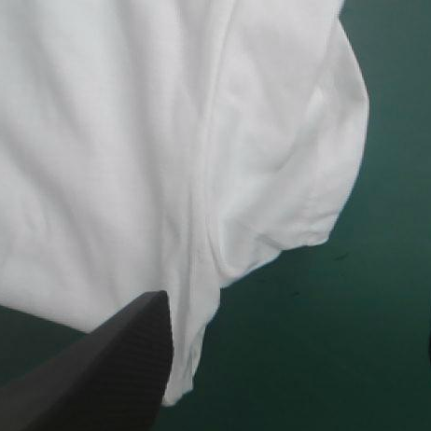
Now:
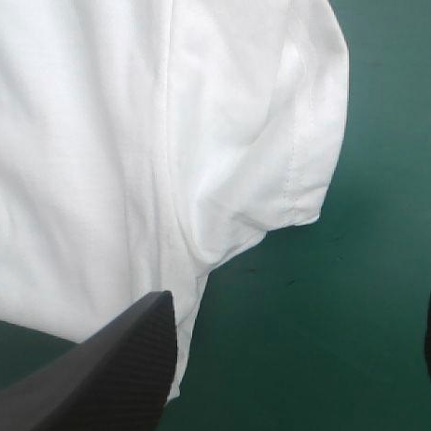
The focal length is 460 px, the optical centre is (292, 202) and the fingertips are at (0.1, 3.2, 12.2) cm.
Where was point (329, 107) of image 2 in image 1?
[347, 147]
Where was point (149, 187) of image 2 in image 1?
[186, 207]
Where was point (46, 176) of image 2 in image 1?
[86, 188]
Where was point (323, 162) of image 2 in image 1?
[338, 194]
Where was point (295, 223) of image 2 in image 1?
[307, 244]
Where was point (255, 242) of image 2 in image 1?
[271, 259]
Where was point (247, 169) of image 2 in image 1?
[272, 196]
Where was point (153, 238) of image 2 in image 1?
[185, 252]
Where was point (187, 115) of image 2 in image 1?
[223, 145]
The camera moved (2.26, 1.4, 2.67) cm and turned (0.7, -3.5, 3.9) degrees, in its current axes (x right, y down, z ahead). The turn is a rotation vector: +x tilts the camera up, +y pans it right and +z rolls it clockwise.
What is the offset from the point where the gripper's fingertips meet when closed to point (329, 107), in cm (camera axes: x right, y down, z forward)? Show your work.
Match in image 1: (347, 147)
Lens distortion: small
Corrected for the turn = (347, 147) rotated by (-0.7, 3.5, -3.9) degrees = (372, 148)
Parallax in x = 372 - 329 = 43 px
Pixels from centre = 372 - 292 = 80 px
Depth = (focal length * move right - pixels from centre * move ahead) / parallax = (460 * 2.26 - 80 * 2.67) / 43 = (1039.6 - 213.6) / 43 = 826 / 43 = 19.2 cm
Right of the camera = (x - centre x) * depth / focal length = (329 - 292) * 19.2 / 460 = 1.5 cm
Down from the camera = (y - centre y) * depth / focal length = (107 - 202) * 19.2 / 460 = -4.0 cm
From the fingertips = (right, down, depth) - fingertips = (1.5, -4.0, 19.2) - (0.1, 3.2, 12.2) = (1.4, -7.2, 7.0) cm
Between the fingers? no
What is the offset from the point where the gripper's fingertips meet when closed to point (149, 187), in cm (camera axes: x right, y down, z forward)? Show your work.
Match in image 1: (186, 207)
Lens distortion: small
Corrected for the turn = (186, 207) rotated by (-0.7, 3.5, -3.9) degrees = (216, 219)
Parallax in x = 216 - 149 = 67 px
Pixels from centre = 216 - 292 = -76 px
Depth = (focal length * move right - pixels from centre * move ahead) / parallax = (460 * 2.26 - (-76) * 2.67) / 67 = (1039.6 - (-202.92)) / 67 = 1242.52 / 67 = 18.5 cm
Right of the camera = (x - centre x) * depth / focal length = (149 - 292) * 18.5 / 460 = -5.8 cm
Down from the camera = (y - centre y) * depth / focal length = (187 - 202) * 18.5 / 460 = -0.6 cm
From the fingertips = (right, down, depth) - fingertips = (-5.8, -0.6, 18.5) - (0.1, 3.2, 12.2) = (-5.9, -3.8, 6.3) cm
Between the fingers? no
